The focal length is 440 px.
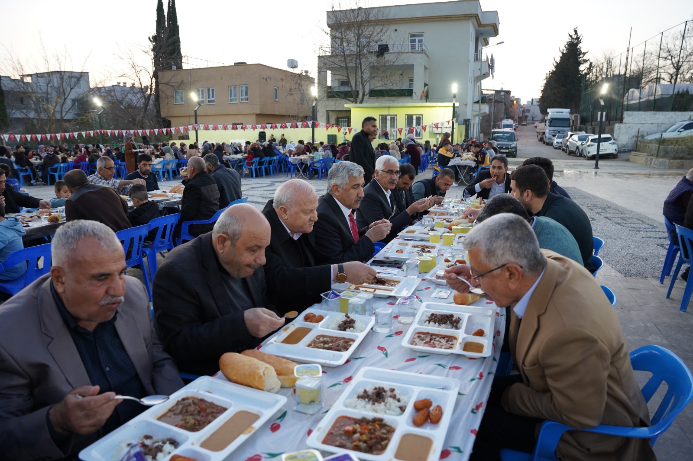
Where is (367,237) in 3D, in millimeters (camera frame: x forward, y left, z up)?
(4219, -205, -68)

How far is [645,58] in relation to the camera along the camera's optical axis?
27688 millimetres

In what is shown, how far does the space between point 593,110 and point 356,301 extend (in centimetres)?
4241

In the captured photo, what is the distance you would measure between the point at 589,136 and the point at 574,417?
3092cm

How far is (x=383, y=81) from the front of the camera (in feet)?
121

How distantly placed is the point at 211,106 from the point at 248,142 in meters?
18.0

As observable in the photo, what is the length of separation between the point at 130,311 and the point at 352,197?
251 centimetres

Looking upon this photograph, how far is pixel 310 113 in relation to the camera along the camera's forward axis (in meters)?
46.0

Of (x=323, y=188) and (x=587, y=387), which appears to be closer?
(x=587, y=387)

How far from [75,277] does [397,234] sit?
4.24m

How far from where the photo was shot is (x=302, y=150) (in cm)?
2034

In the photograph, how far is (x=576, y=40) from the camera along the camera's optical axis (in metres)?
55.7

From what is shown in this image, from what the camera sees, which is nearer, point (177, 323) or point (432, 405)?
point (432, 405)

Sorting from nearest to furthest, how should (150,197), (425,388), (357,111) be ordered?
(425,388)
(150,197)
(357,111)

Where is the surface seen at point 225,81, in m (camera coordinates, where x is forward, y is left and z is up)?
(40.28, 11.04, 13.61)

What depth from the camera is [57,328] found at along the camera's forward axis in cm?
190

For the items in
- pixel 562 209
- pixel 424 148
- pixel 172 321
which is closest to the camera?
pixel 172 321

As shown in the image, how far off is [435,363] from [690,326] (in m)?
4.01

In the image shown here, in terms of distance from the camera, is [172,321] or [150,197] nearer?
[172,321]

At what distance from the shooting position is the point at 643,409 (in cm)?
208

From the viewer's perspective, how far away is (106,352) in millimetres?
2117

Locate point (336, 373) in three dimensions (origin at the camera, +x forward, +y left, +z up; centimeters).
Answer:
(213, 5, -69)

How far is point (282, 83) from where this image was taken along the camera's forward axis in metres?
42.1
